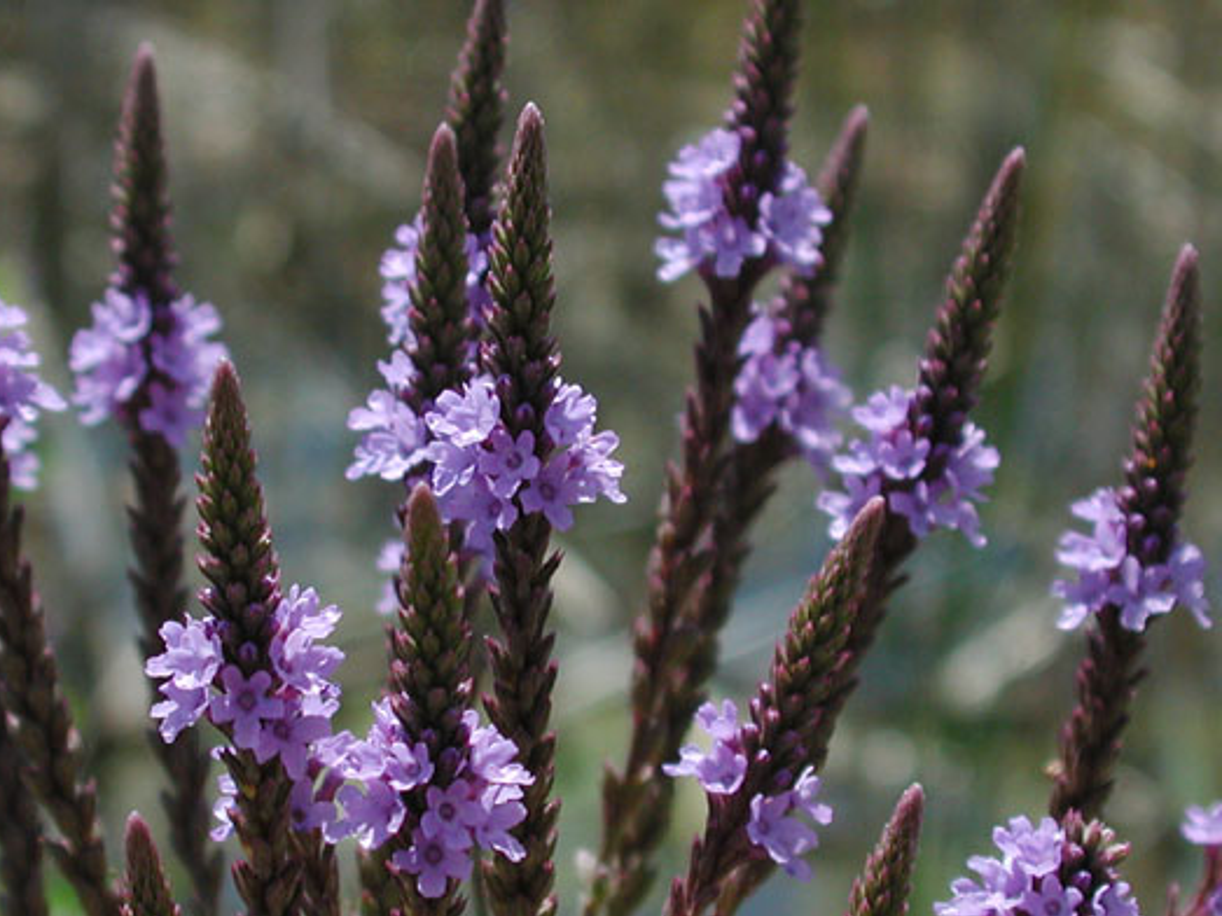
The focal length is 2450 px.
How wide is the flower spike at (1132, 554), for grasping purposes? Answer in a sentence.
The estimated width of the flower spike at (1132, 554) is 1.4 centimetres.

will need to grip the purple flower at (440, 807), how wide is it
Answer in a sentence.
The purple flower at (440, 807) is approximately 1.8 centimetres in width.

